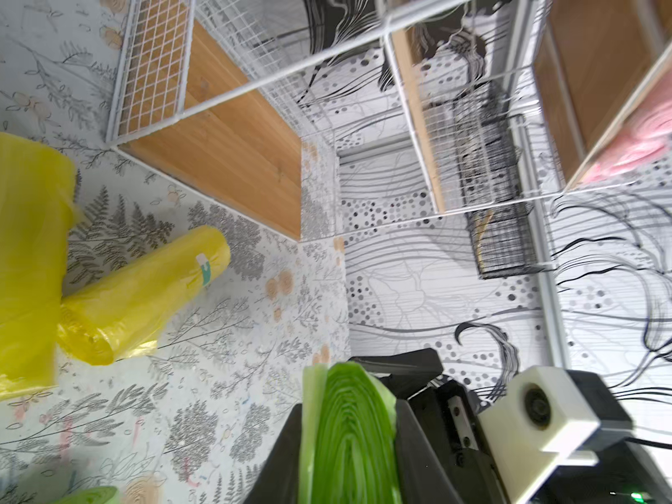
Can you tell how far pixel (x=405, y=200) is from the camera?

That's 75.7 cm.

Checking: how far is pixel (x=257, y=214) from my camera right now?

40.2 cm.

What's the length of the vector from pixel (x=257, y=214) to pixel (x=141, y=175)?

Estimated: 15.1 cm.

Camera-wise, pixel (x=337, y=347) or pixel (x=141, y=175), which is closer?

It looks like pixel (x=141, y=175) is nearer.

